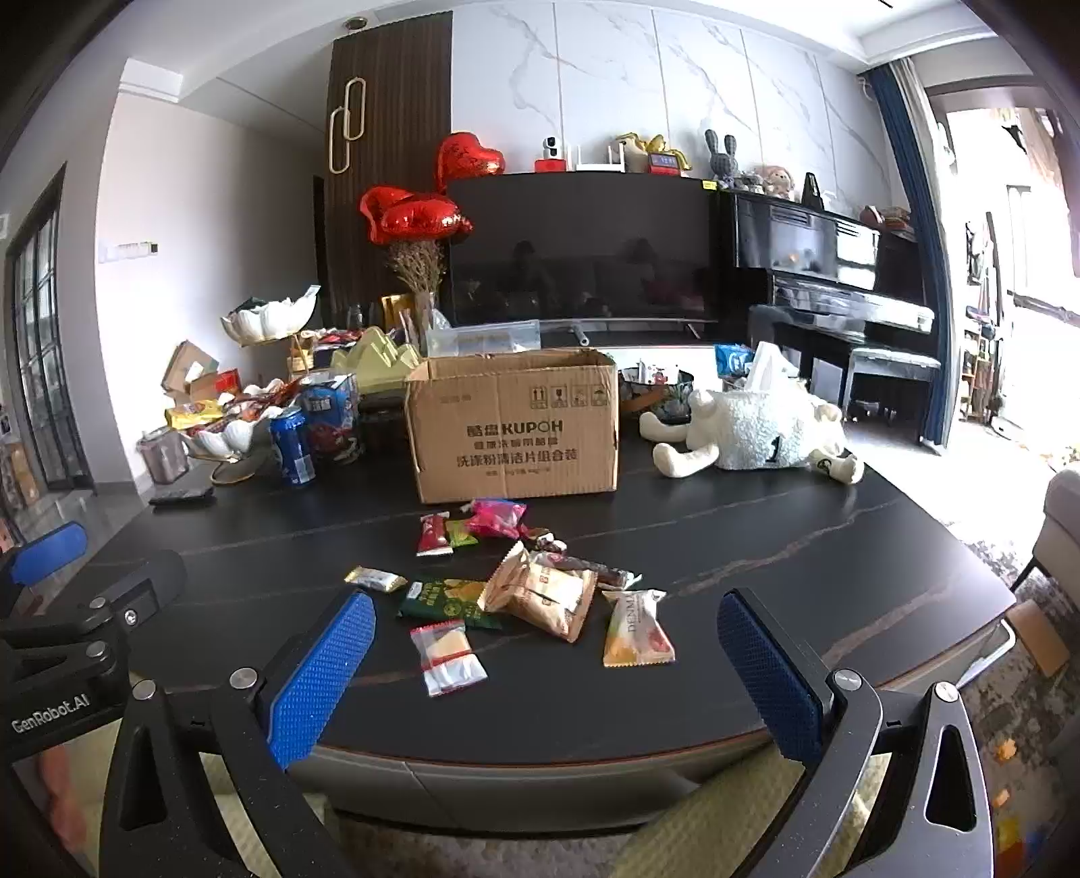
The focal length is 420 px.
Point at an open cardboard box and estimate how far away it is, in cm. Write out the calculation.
Location: (516, 432)
Edge pixels: (408, 433), (619, 418)
Apparent span = sqrt((619 - 408)^2 + (433 - 418)^2) = 212 px
Actual span ≈ 23.3 cm
Depth = focal length * actual span / apparent span = 420 * 23.3 / 212 = 46.2 cm
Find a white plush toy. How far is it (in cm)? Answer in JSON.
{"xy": [755, 429], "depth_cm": 50.1}
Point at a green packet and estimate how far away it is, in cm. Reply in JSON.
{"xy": [448, 600], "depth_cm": 32.7}
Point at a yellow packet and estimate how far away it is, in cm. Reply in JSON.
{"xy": [634, 631], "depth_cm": 28.3}
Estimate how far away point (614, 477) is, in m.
0.485
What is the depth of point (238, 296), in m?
2.203
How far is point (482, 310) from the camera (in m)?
1.780
